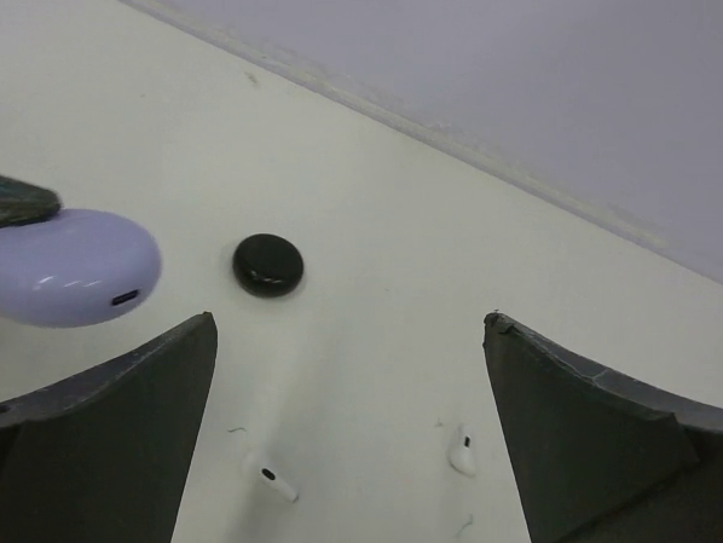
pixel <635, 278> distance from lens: 504 mm
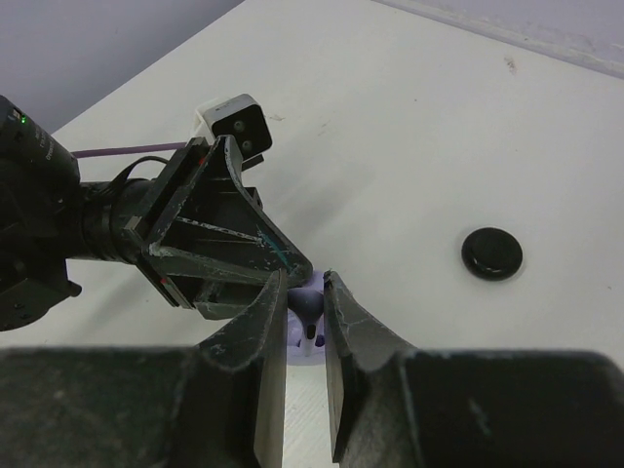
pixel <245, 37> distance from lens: 593 mm
